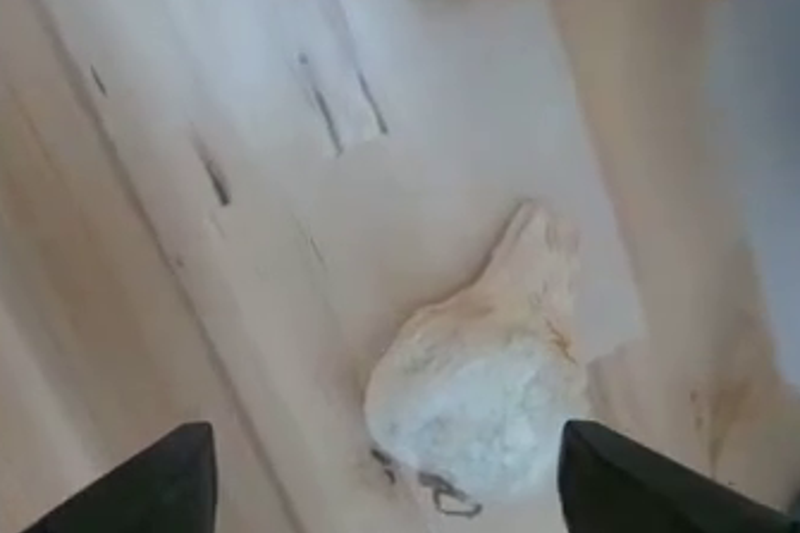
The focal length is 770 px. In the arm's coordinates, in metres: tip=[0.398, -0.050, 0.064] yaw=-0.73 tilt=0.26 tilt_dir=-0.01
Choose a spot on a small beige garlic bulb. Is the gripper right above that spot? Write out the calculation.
Small beige garlic bulb: pixel (476, 400)
Going straight down, the gripper lands at: (311, 357)
Error right in the picture ≈ 0.025 m
Error up in the picture ≈ -0.001 m
Picture right, in the arm's axes = (cos(yaw), sin(yaw)) = (cos(-0.73), sin(-0.73)) = (0.745, -0.667)
Picture up, in the arm's axes = (-sin(yaw), cos(yaw)) = (0.667, 0.745)
Move = error right × picture right + error up × picture up = 0.025 × (0.745, -0.667) + (-0.001) × (0.667, 0.745) = (0.018, -0.017) m
Goal = tip + move = (0.398, -0.050) + (0.018, -0.017) = (0.416, -0.067) m
Length of the move = √(0.018² + (-0.017)²) = 0.025 m
Lined up (within 0.02 m)? 0.025 ≥ 0.02, so no
